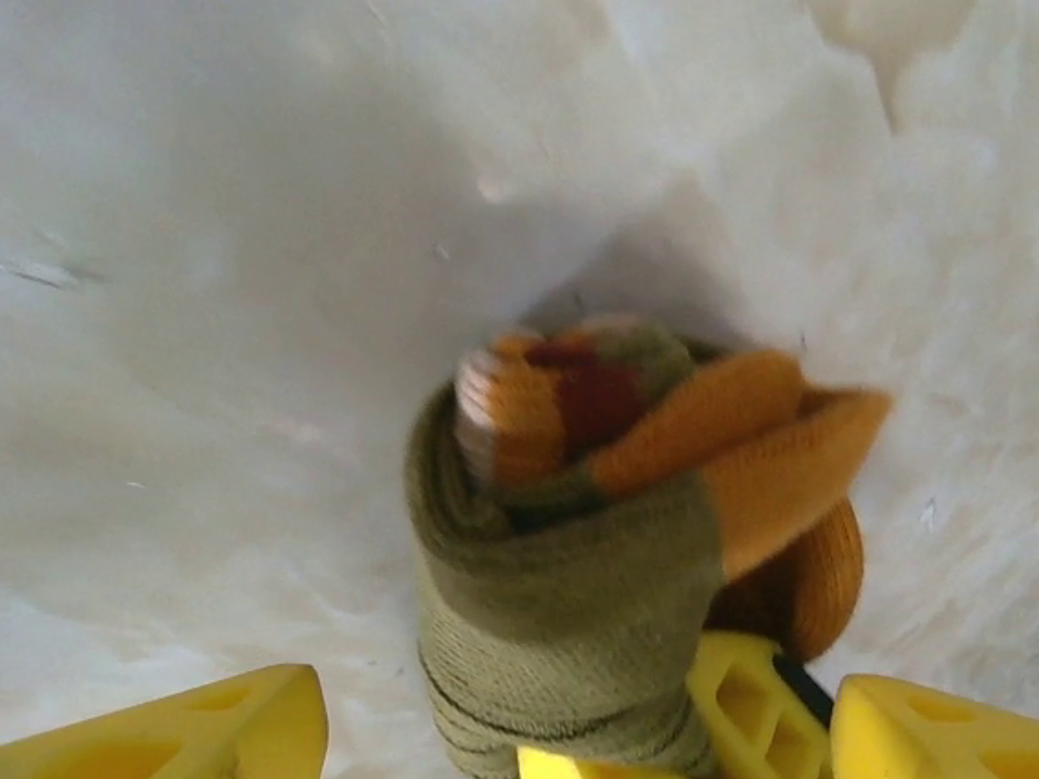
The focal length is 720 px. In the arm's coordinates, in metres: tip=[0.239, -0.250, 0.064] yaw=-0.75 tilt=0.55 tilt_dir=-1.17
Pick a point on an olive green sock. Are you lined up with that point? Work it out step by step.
Olive green sock: pixel (586, 569)
Going straight down, the gripper lands at: (556, 669)
Gap right in the picture ≈ 0.006 m
Gap up in the picture ≈ 0.014 m
Picture right, in the arm's axes = (cos(yaw), sin(yaw)) = (cos(-0.75), sin(-0.75)) = (0.732, -0.682)
Picture up, in the arm's axes = (-sin(yaw), cos(yaw)) = (0.682, 0.732)
Move = gap right * picture right + gap up * picture up = 0.006 * (0.732, -0.682) + 0.014 * (0.682, 0.732) = (0.014, 0.006) m
Target = tip + move = (0.239, -0.250) + (0.014, 0.006) = (0.253, -0.244) m
Length of the move = sqrt(0.014^2 + 0.006^2) = 0.015 m
Lined up (within 0.02 m)? 0.015 < 0.02, so yes
